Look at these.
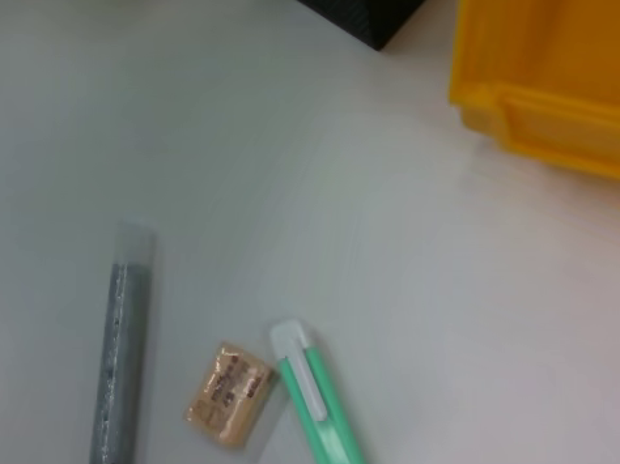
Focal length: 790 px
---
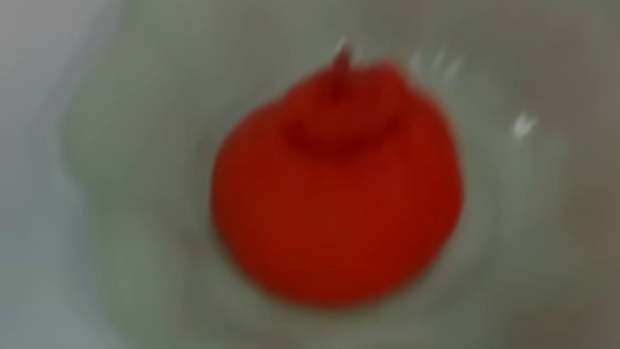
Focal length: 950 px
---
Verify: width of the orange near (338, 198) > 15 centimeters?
no
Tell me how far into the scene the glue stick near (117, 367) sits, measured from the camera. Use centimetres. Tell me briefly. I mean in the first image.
Depth: 30.4 centimeters.
